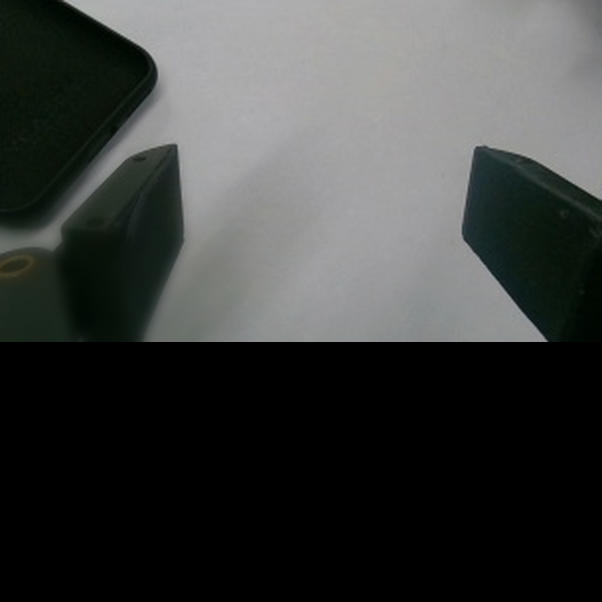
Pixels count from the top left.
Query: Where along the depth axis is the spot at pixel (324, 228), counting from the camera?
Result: 15.8 cm
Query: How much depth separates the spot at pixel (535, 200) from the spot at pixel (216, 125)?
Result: 8.1 cm
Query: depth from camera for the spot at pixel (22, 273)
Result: 6.2 cm
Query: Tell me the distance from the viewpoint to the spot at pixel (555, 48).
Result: 25.7 cm
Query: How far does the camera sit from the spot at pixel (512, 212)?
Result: 8.9 cm
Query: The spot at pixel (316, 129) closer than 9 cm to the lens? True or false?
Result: False
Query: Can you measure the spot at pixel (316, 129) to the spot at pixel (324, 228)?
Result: 4.3 cm
